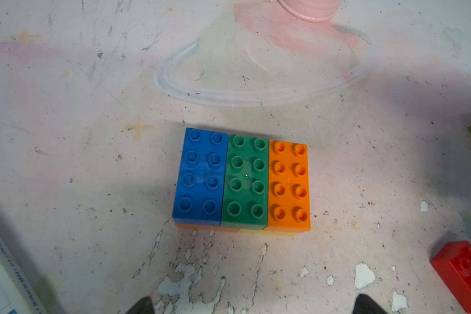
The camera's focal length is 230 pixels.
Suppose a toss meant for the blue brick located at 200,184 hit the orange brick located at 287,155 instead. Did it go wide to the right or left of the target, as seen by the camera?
Right
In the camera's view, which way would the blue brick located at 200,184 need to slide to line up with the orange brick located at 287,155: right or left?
Right
